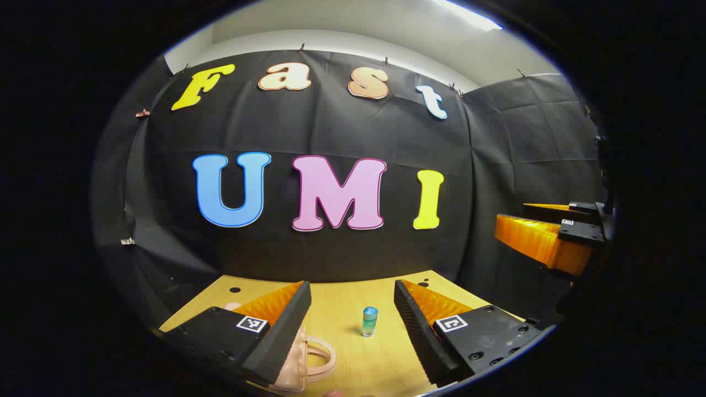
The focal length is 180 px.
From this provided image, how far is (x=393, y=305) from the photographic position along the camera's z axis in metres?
0.579

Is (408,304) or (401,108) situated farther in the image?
(401,108)

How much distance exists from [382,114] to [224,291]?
45.89 inches

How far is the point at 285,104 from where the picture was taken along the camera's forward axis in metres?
0.596

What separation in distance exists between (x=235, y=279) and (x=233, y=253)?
18.9 centimetres

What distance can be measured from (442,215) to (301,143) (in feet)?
2.512

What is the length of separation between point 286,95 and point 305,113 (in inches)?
5.75

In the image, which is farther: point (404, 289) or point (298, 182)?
point (298, 182)

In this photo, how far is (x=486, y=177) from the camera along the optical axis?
0.862 meters

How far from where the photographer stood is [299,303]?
104 millimetres

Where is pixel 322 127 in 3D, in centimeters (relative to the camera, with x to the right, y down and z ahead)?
(-13.6, -34.0, 64.9)

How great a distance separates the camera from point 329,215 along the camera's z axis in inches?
26.75

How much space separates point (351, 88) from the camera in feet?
2.215

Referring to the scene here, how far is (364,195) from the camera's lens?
70.8 centimetres

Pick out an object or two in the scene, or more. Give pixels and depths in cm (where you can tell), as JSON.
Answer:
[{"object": "small blue-green bottle", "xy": [369, 321], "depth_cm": 36.9}, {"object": "pink suitcase", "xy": [300, 358]}, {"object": "pale wooden table", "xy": [353, 352]}]

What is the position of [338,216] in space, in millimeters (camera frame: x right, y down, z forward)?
(-70, 61, 689)

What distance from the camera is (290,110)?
606mm

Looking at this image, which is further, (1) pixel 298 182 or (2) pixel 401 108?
(2) pixel 401 108
